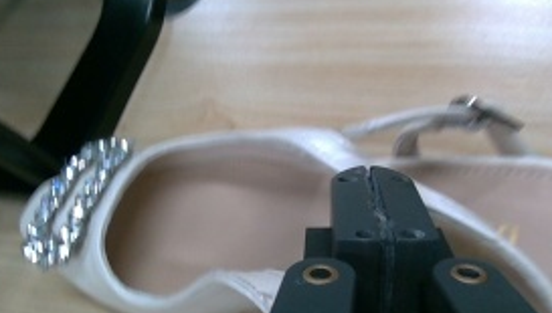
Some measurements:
Depth-wise, which is further back, point (401, 85) or point (69, 31)?
=> Point (69, 31)
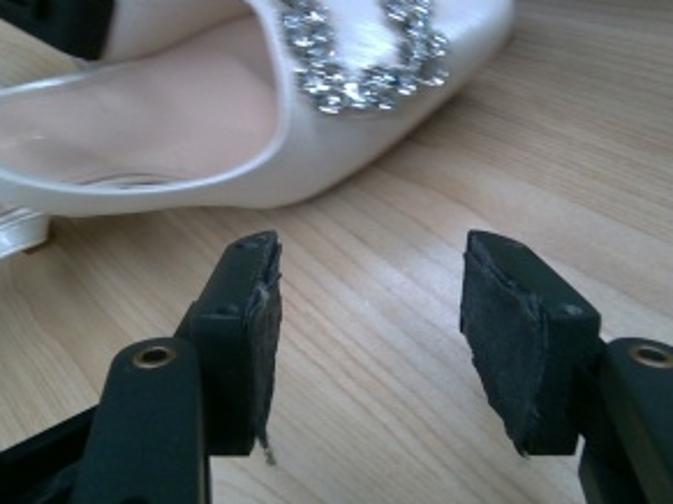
Depth-wise, which is further back, point (91, 26) or point (660, 255)?
=> Point (91, 26)
